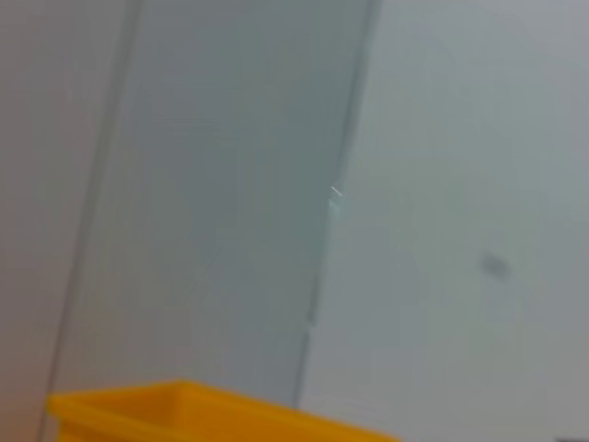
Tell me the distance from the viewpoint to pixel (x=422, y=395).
The depth is 855 millimeters.

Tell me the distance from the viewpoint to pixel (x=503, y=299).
The depth is 833 millimeters.

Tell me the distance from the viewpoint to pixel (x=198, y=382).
The depth is 692 millimeters.

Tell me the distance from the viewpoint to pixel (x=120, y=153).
The depth is 555 millimeters.

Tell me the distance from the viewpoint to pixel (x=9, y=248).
The depth is 481 millimeters.

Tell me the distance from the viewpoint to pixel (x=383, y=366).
The depth is 874 millimeters.

